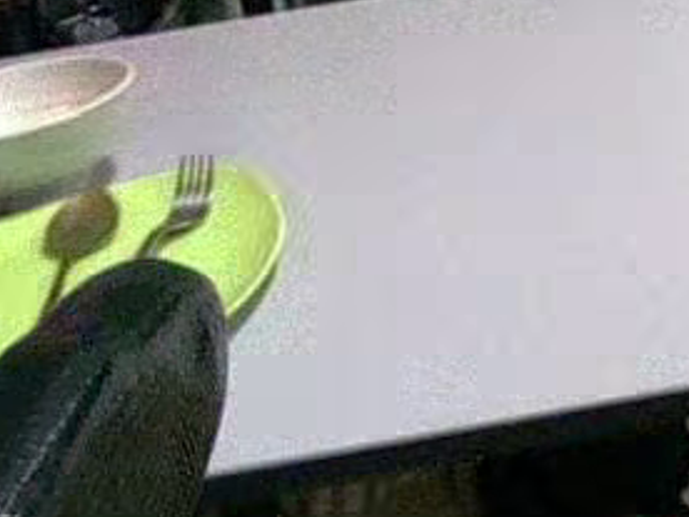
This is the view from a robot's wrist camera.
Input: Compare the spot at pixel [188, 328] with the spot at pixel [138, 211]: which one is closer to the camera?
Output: the spot at pixel [188, 328]
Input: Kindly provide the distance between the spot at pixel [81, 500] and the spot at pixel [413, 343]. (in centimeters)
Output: 33cm
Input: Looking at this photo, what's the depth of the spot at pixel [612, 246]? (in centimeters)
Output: 44cm
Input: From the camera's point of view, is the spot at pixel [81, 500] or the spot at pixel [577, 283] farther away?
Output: the spot at pixel [577, 283]
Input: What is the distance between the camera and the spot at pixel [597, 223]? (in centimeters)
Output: 46cm
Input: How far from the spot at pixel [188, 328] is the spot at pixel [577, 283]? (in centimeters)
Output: 34cm
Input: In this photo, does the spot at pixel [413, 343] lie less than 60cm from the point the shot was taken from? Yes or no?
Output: yes
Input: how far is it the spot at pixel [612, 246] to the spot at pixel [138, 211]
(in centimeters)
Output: 26cm
